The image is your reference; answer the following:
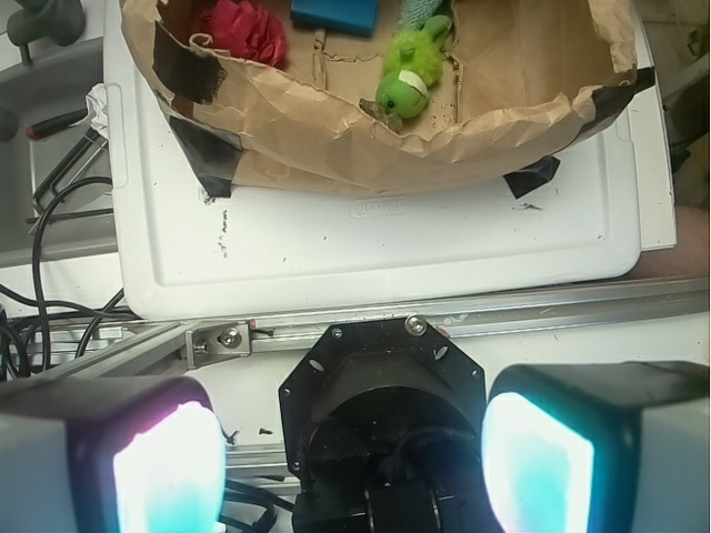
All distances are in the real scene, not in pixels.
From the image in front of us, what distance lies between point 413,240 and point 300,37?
0.185 m

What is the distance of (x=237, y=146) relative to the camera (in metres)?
0.206

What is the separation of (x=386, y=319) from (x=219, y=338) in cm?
13.3

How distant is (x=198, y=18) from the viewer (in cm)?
25.1

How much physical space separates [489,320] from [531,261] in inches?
2.25

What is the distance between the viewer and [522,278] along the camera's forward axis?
285 millimetres

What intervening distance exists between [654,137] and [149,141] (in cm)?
42.8

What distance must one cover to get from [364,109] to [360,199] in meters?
0.067

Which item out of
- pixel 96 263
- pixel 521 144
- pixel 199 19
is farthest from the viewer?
pixel 96 263

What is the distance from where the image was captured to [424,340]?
10.60 inches

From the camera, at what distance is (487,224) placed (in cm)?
28.8

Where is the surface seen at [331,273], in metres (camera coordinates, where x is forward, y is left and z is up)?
(0.296, 0.005, -0.002)

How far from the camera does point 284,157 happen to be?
0.185 m

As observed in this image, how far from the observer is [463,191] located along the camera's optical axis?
28.8cm

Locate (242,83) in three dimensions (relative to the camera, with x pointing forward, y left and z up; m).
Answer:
(0.157, 0.042, 0.082)

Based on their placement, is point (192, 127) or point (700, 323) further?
point (700, 323)

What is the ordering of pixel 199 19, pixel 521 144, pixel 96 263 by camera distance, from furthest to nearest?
pixel 96 263 → pixel 199 19 → pixel 521 144

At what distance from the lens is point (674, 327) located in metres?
0.290

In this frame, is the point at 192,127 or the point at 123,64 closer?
the point at 192,127

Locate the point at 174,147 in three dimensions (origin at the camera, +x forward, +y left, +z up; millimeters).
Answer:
(299, 135, 103)

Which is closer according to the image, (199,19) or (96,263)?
(199,19)

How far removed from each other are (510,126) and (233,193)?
21.3 cm

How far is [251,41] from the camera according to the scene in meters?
0.249
